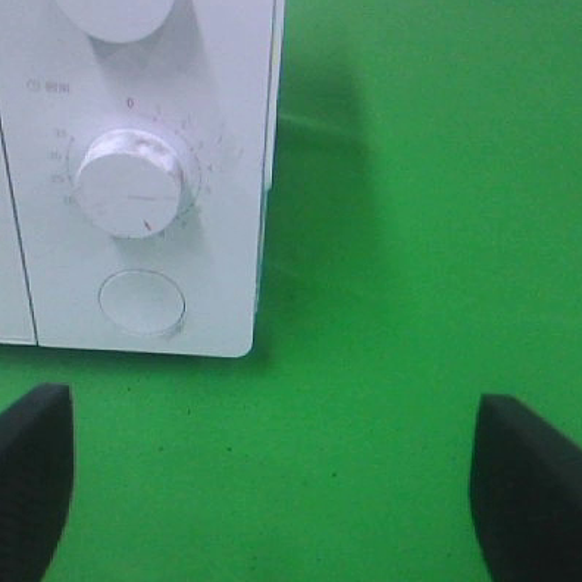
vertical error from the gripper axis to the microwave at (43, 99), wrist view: up: 0.030 m
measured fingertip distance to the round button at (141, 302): 0.194 m
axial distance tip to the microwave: 0.156 m
